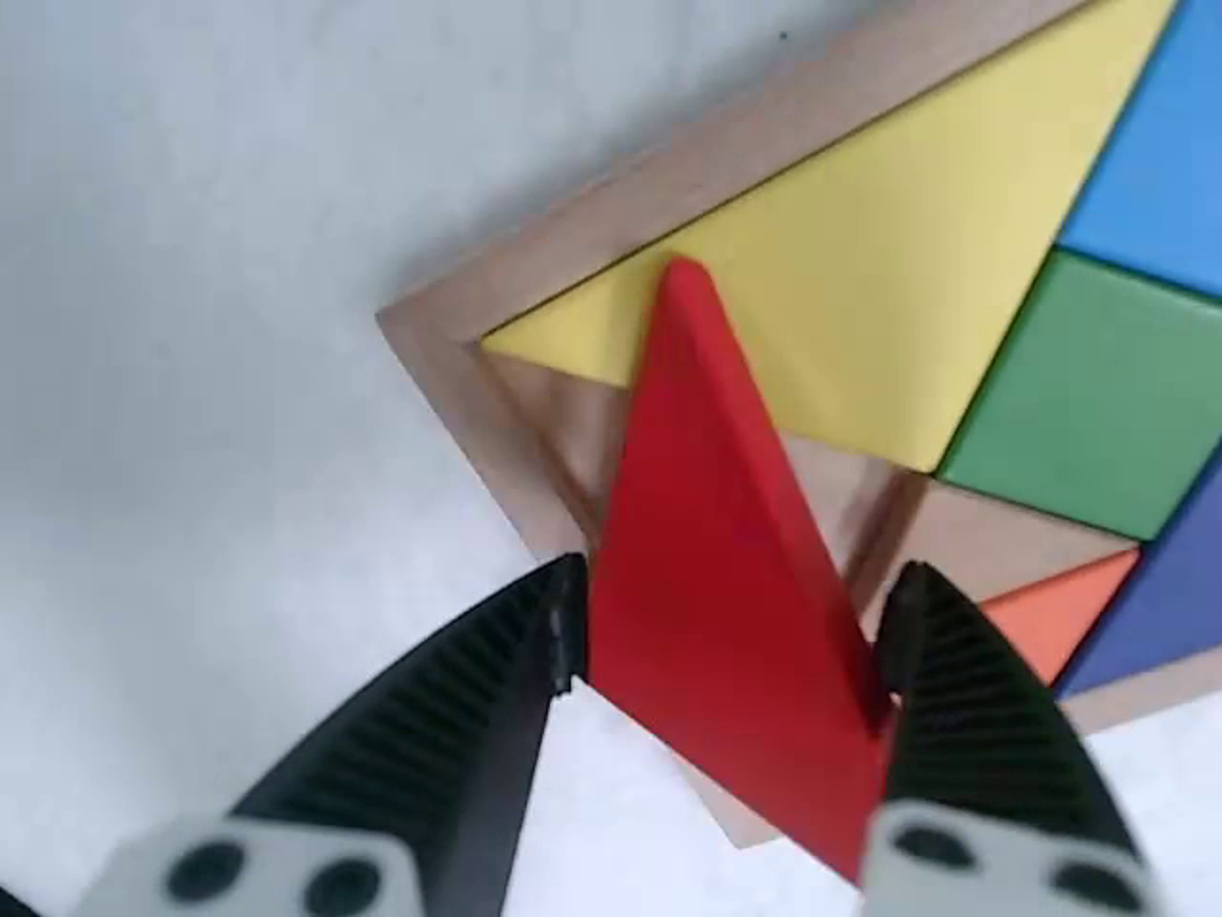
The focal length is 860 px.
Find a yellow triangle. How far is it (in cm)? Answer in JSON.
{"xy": [871, 268], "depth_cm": 11.1}
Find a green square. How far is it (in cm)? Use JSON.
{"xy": [1093, 425], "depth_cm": 11.7}
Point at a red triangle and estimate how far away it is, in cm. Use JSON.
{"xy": [728, 640], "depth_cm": 11.1}
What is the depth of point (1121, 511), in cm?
12.3
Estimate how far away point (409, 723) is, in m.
0.09
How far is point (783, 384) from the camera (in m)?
0.12
